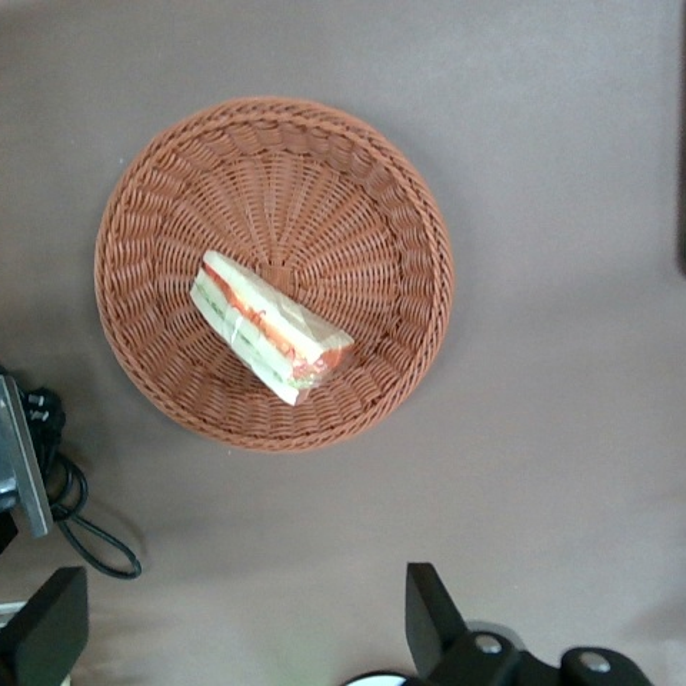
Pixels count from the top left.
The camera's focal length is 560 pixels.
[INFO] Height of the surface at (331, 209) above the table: 1.6 centimetres
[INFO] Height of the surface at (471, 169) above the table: 0.0 centimetres
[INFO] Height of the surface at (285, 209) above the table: 1.7 centimetres
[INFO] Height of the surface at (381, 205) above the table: 1.5 centimetres
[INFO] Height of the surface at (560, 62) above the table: 0.0 centimetres
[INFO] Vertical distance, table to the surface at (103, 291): 5.4 centimetres
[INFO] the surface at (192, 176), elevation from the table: 2.0 centimetres
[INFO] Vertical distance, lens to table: 50.2 centimetres
